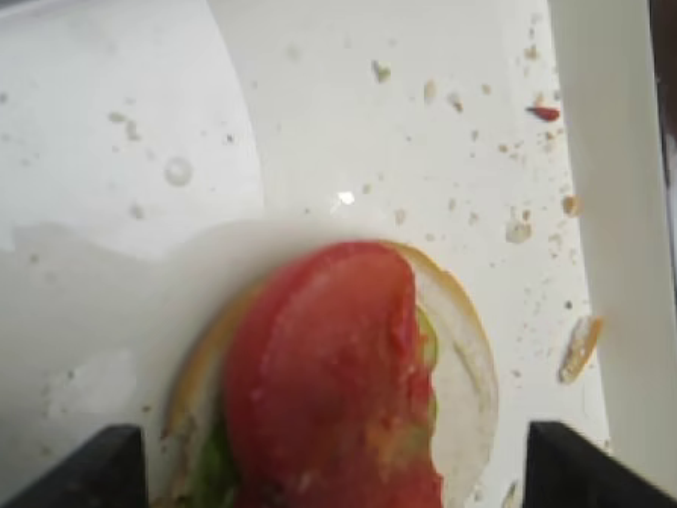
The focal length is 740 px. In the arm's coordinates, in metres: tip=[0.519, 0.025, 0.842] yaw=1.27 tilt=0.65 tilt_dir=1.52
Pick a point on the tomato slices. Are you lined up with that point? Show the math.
Tomato slices: pixel (330, 432)
Where the gripper would land if it went straight down: (261, 432)
Error right in the image ≈ 0.017 m
Error up in the image ≈ -0.004 m
Image right, in the arm's axes = (cos(yaw), sin(yaw)) = (cos(1.27), sin(1.27)) = (0.296, 0.955)
Image up, in the arm's axes = (-sin(yaw), cos(yaw)) = (-0.955, 0.296)
Move = error right × image right + error up × image up = 0.017 × (0.296, 0.955) + (-0.004) × (-0.955, 0.296) = (0.009, 0.015) m
New position = tip + move = (0.519, 0.025) + (0.009, 0.015) = (0.528, 0.040) m
Length of the move = √(0.009² + 0.015²) = 0.017 m
Lined up (within 0.02 m)? 0.017 < 0.02, so yes
